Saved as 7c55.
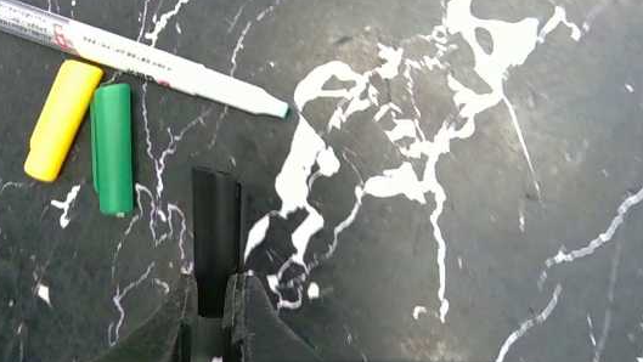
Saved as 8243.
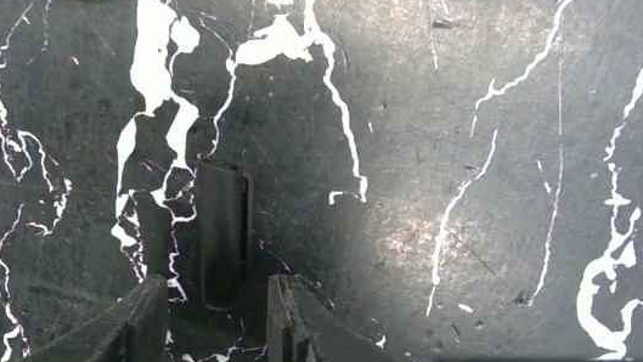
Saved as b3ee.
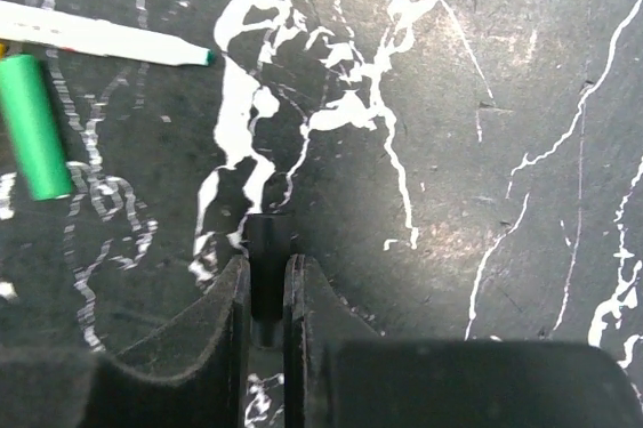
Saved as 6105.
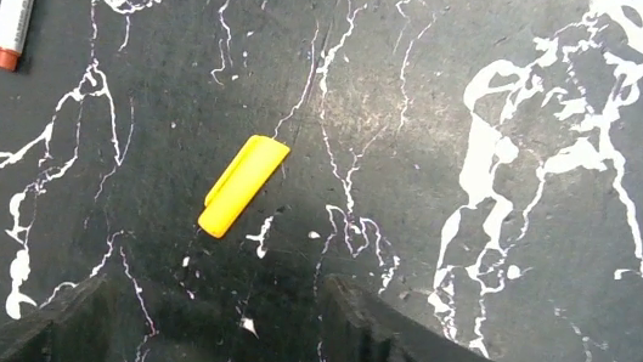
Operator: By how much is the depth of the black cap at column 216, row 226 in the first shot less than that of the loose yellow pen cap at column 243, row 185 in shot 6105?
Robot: 4.9 centimeters
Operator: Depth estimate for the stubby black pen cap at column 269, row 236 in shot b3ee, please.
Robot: 15.5 centimeters
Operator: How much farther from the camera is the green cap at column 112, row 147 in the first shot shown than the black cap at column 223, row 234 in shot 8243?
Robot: 2.3 centimeters
